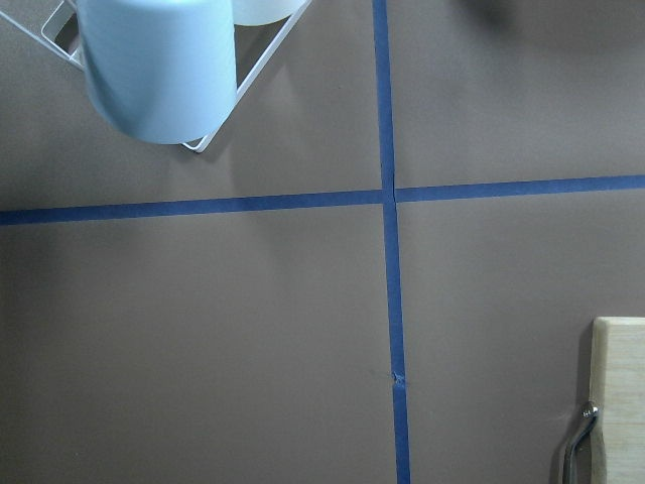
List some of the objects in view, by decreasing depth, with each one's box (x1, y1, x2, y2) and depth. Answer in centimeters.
wooden board: [590, 318, 645, 484], 33.5 cm
white wire rack: [40, 0, 312, 153], 31.8 cm
light blue cup: [76, 0, 237, 144], 20.3 cm

